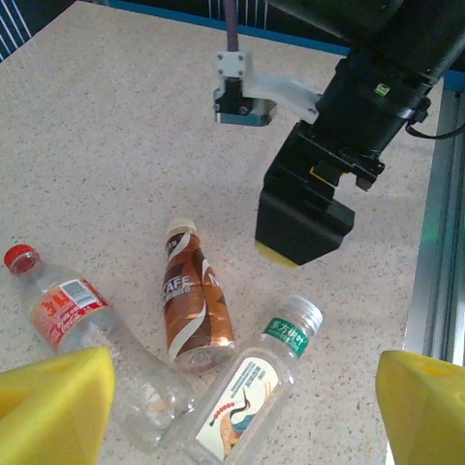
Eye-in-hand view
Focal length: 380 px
### If a cursor moved straight across the picture from right to left, would it pass the white cap near column 178, row 222 before the red cap near column 19, row 249?
yes

### Which way should the red cap near column 19, row 249 slide to get closer to the centre of the photo, right or left?
right

### If the gripper slid straight sideways into the white cap near column 178, row 222, which side of the white cap near column 178, row 222, as the camera sees it, would not take the hit, left or right?
left

